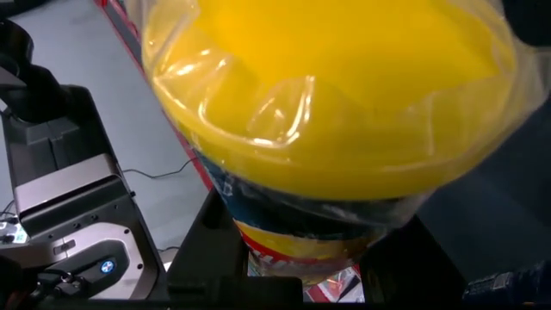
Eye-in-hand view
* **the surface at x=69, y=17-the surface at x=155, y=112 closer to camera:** the surface at x=155, y=112
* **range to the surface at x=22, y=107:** 1.5 feet
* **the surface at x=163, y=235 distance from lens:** 4.0 feet
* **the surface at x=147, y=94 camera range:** 5.2 feet
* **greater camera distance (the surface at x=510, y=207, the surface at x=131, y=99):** the surface at x=131, y=99
